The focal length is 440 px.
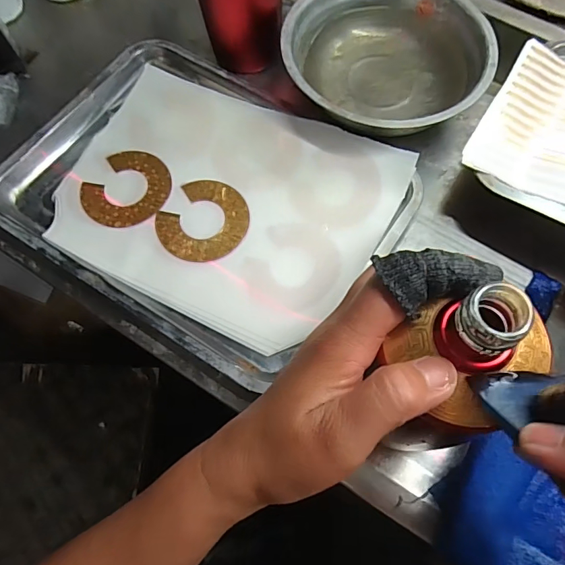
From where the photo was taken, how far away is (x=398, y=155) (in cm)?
41.5

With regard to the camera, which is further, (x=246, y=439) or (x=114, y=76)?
(x=114, y=76)

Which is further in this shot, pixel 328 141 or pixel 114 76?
pixel 114 76

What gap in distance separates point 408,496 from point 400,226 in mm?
225

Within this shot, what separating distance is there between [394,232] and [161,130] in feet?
0.846

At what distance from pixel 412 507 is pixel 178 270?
0.895 feet

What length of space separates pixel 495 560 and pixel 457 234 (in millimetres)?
269

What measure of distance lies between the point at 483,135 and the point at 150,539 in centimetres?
38.2

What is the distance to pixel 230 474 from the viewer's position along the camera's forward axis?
187mm

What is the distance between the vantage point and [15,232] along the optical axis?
0.404 meters

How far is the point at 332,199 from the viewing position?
41.6 centimetres

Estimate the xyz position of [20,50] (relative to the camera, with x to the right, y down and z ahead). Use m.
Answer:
(-0.288, -0.254, 0.530)

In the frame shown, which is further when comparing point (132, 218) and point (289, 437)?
point (132, 218)

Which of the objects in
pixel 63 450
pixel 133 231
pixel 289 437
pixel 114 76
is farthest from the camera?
pixel 63 450

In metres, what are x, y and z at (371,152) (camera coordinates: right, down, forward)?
(0.087, -0.123, 0.423)

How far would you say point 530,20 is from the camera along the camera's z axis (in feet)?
1.498

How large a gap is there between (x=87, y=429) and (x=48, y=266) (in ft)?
1.386

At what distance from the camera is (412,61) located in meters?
0.480

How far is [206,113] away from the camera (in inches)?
18.27

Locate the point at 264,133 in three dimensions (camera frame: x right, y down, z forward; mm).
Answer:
(-15, -145, 448)

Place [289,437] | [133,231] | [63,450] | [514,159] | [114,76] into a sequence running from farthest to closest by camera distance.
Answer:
[63,450] → [114,76] → [133,231] → [514,159] → [289,437]

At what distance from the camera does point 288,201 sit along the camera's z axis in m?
0.419

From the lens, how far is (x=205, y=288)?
38.6 cm
